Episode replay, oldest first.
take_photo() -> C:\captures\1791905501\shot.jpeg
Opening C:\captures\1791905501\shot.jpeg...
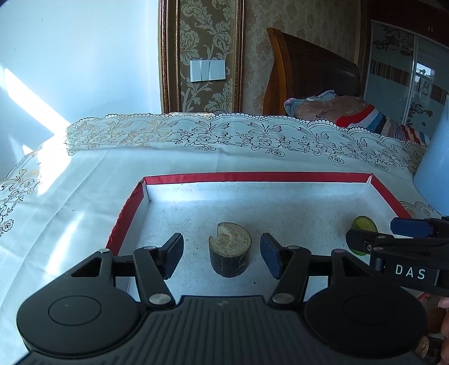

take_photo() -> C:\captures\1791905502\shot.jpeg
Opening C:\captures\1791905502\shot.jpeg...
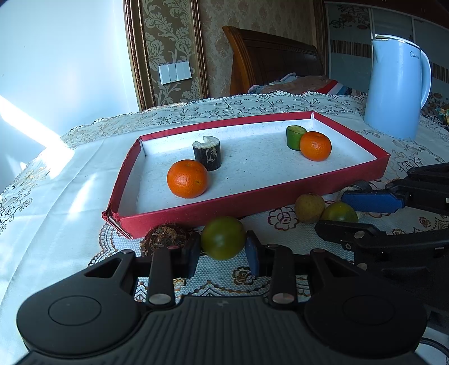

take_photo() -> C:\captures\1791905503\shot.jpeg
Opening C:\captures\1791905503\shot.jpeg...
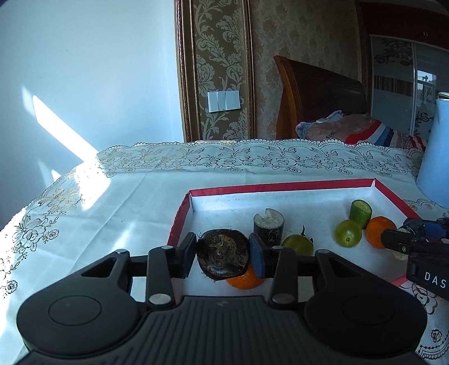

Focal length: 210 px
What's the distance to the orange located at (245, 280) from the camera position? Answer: ~0.170 m.
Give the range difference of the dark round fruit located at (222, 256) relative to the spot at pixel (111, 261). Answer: ~0.046 m.
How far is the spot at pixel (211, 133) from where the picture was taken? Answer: ~0.900 m.
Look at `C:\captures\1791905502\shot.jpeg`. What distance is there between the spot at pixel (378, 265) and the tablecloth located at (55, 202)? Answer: ~0.356 m.
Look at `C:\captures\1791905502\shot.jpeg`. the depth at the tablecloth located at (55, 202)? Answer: ~0.235 m.
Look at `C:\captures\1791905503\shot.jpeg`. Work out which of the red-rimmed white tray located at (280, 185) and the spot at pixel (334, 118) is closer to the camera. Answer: The red-rimmed white tray located at (280, 185).
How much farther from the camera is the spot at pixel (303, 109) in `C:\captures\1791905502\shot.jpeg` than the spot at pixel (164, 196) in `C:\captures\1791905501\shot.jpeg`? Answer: 0.236 m.
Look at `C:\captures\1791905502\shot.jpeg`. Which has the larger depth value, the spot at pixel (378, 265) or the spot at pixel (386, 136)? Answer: The spot at pixel (386, 136).
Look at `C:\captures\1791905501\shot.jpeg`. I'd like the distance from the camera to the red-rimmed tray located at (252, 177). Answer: ~0.242 m.
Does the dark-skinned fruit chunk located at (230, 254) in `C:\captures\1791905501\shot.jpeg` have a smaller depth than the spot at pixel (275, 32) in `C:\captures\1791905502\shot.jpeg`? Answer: Yes.
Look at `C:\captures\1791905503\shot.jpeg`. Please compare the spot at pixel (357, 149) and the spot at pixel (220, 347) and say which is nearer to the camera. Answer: The spot at pixel (220, 347).
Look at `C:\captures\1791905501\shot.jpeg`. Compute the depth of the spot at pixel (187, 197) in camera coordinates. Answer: ~0.241 m.
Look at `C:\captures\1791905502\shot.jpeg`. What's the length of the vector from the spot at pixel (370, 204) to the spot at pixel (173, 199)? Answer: ~0.190 m.
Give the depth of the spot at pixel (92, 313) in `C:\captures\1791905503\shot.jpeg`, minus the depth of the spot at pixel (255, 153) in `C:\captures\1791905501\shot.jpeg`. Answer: -0.305 m.
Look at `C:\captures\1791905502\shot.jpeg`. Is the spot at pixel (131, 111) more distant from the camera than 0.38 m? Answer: Yes.
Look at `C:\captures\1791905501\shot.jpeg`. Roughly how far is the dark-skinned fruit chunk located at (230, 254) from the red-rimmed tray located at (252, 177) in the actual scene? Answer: ~0.114 m.
